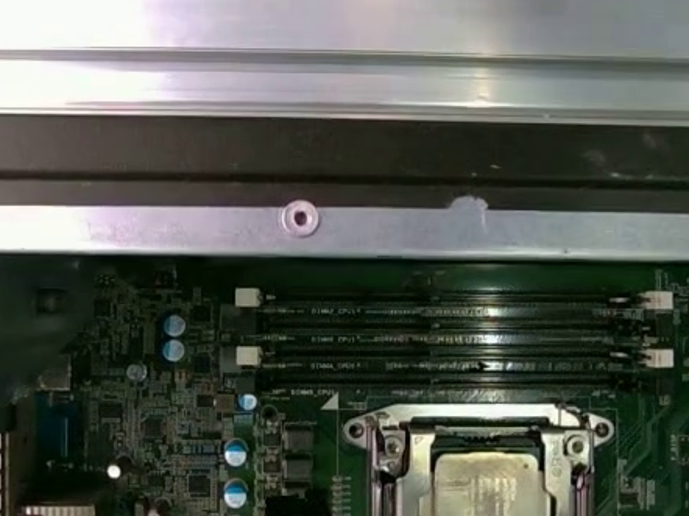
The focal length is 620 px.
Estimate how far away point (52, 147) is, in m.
0.08
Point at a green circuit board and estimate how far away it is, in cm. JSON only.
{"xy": [222, 373], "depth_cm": 22.9}
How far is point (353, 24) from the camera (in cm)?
26.1
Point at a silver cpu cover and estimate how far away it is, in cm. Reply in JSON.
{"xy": [480, 487], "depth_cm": 22.3}
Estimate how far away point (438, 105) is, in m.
0.26
